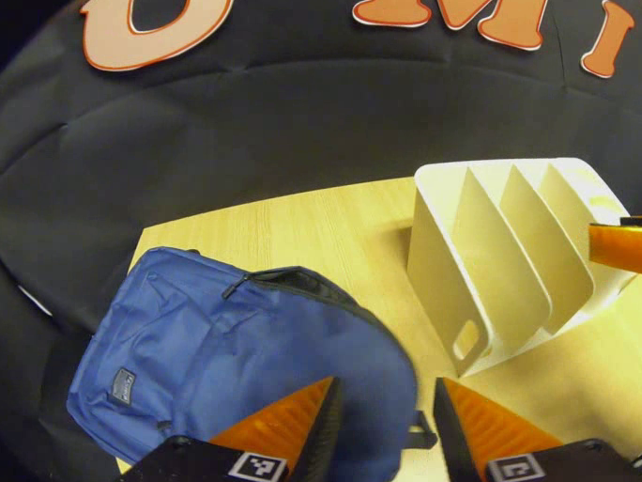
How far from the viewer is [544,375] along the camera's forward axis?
0.292 metres

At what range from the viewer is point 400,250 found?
0.511 metres

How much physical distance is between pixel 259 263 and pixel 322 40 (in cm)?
42.6

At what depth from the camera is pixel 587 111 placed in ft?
1.505

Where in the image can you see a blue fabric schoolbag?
(223, 362)

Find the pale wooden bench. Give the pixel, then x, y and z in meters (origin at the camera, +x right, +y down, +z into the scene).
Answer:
(336, 219), at (0.029, -0.048, 0.582)

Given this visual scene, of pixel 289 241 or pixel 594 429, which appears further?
pixel 289 241

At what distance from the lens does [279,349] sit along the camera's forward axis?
0.983 feet

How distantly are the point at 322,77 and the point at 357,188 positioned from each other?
0.972 ft

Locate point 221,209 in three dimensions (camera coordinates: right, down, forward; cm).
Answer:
(-22.3, -7.9, 63.9)

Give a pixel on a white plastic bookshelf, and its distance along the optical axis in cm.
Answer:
(504,257), 31.4 cm

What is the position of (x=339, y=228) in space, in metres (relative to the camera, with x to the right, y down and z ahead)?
(0.034, -0.026, 0.563)

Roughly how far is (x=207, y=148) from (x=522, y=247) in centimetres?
51.9

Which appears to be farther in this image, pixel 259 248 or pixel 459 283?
pixel 259 248

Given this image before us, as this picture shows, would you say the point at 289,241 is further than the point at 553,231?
Yes

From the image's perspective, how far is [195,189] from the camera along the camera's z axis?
1.870ft

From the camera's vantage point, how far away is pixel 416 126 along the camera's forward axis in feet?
1.717

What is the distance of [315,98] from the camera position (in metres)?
0.447

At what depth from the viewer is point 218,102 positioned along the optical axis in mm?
424

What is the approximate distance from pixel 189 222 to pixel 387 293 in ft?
1.511
